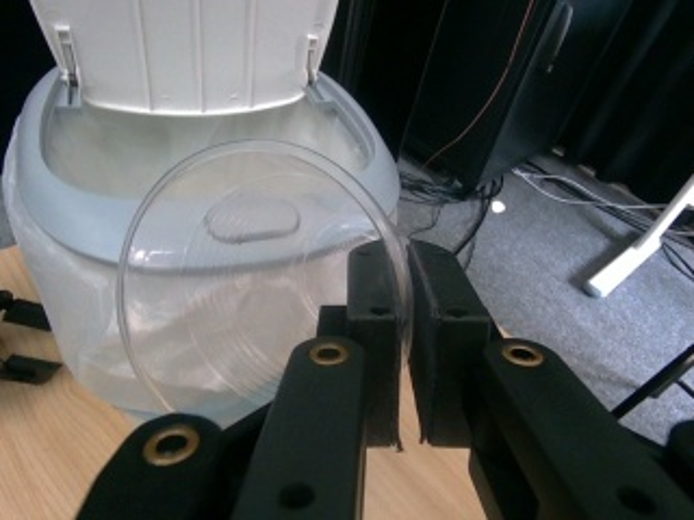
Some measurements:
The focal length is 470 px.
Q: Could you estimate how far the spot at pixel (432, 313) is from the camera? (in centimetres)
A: 8.0 cm
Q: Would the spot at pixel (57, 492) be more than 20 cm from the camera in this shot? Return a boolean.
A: True
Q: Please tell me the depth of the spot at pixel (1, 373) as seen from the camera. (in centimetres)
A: 35.8 cm
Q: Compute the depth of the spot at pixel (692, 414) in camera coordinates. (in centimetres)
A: 120.9 cm
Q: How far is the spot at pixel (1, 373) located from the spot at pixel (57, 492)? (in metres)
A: 0.100 m
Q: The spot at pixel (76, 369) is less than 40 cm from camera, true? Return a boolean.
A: True
